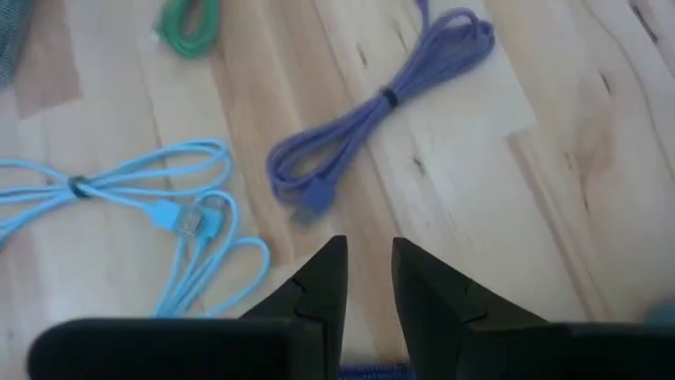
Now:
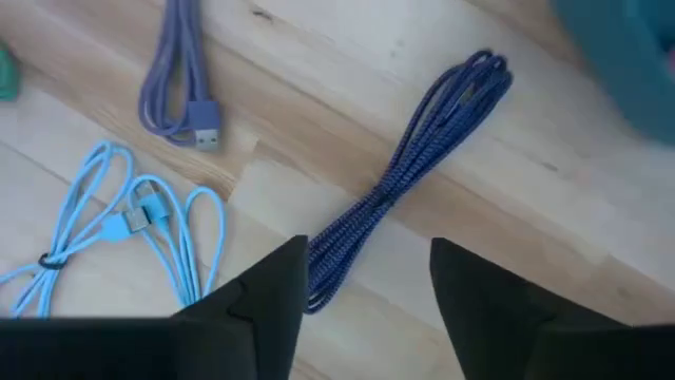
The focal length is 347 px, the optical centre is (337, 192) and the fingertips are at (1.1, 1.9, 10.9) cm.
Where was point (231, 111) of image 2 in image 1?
[338, 207]
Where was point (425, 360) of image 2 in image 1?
out of view
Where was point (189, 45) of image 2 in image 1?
[354, 139]
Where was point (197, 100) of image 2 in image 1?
[324, 180]
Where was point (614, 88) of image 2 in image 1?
out of view
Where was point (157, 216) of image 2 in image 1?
[205, 234]
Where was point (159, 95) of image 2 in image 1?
[298, 153]
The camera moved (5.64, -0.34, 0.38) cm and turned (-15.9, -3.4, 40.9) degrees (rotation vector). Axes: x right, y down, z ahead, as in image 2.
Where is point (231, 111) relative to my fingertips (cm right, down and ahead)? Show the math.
In image 1: (338, 207)
Lens distortion: small
Without the rotation = (338, 207) rotated by (15.9, 3.4, -40.9) degrees = (333, 106)
Shift in x = 333 - 231 = 102 px
Pixels from centre = 333 - 337 = -4 px
Depth = (focal length * move right - pixels from centre * move ahead) / shift = (347 * 5.64 - (-4) * 0.38) / 102 = (1957.08 - (-1.52)) / 102 = 1958.6 / 102 = 19.2 cm
Right of the camera = (x - centre x) * depth / focal length = (231 - 337) * 19.2 / 347 = -5.9 cm
Down from the camera = (y - centre y) * depth / focal length = (111 - 192) * 19.2 / 347 = -4.5 cm
From the fingertips = (right, down, depth) - fingertips = (-5.9, -4.5, 19.2) - (1.1, 1.9, 10.9) = (-7.0, -6.4, 8.3) cm
Between the fingers? no
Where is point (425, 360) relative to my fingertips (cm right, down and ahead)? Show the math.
In image 1: out of view, so can't triangulate
Estimated depth ≈ 18.6 cm
Right of the camera = (x - centre x) * depth / focal length = (425 - 337) * 18.6 / 347 = 4.7 cm
Down from the camera = (y - centre y) * depth / focal length = (360 - 192) * 18.6 / 347 = 9.0 cm
From the fingertips = (right, down, depth) - fingertips = (4.7, 9.0, 18.6) - (1.1, 1.9, 10.9) = (3.6, 7.1, 7.7) cm
Between the fingers? no
